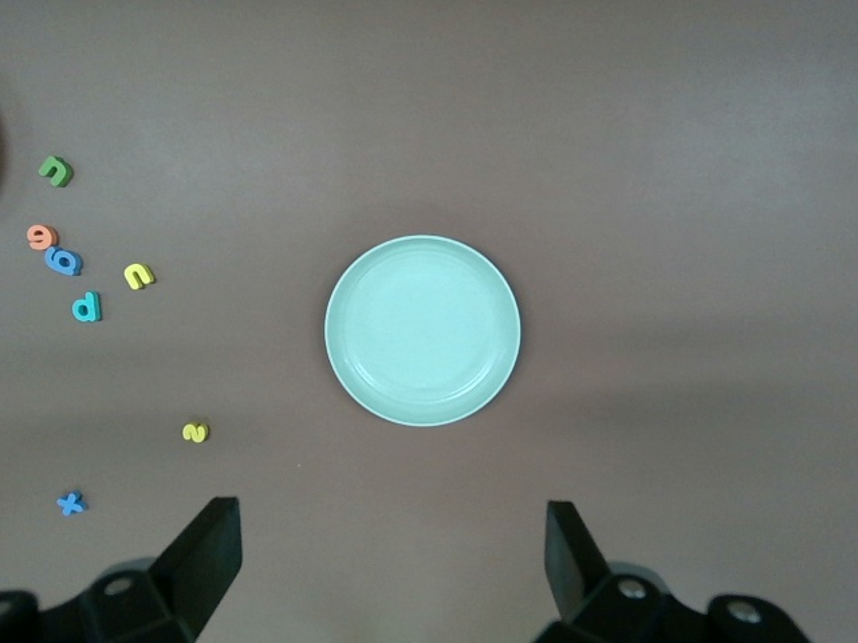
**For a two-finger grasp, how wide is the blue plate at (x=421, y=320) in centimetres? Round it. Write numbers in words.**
twenty centimetres

